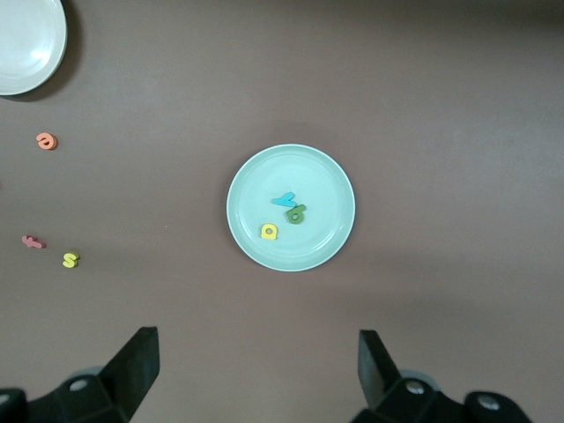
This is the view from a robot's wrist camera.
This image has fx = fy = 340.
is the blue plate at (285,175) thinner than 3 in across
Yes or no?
No
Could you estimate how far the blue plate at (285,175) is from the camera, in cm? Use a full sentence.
Relative to the camera, the blue plate at (285,175) sits at a depth of 53.6 cm.
